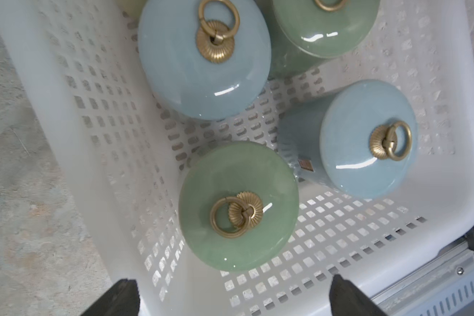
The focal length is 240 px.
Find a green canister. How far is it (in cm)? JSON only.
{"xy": [239, 190], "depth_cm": 14.6}
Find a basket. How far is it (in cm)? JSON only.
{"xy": [121, 147], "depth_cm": 15.4}
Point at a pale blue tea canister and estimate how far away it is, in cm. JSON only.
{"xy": [347, 135], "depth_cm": 16.8}
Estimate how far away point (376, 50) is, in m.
0.237
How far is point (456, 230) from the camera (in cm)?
18.6
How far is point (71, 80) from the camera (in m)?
0.127
